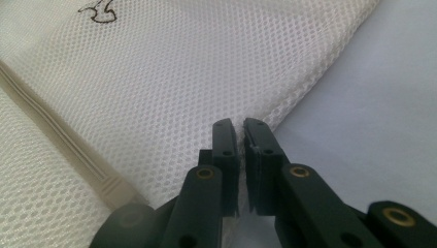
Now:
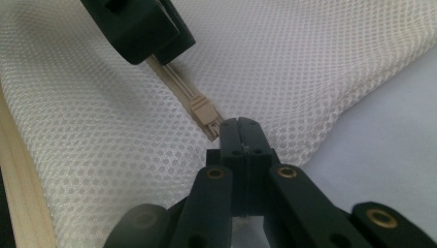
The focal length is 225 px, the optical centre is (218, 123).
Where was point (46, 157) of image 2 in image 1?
out of view
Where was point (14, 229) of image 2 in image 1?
out of view
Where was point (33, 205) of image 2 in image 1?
out of view
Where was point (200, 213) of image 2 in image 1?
on the gripper
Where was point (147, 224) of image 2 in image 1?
on the gripper
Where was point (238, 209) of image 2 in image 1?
on the gripper
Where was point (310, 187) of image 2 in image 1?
on the gripper
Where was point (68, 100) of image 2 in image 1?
out of view
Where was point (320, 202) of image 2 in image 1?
on the gripper
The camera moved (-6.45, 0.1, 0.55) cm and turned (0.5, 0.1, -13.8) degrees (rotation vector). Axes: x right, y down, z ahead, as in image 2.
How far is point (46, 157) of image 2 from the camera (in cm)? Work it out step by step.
Same point in image 1: out of view, so can't triangulate
Estimated depth ≈ 8.9 cm
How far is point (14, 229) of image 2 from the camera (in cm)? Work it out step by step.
Same point in image 1: out of view, so can't triangulate
Estimated depth ≈ 12.7 cm
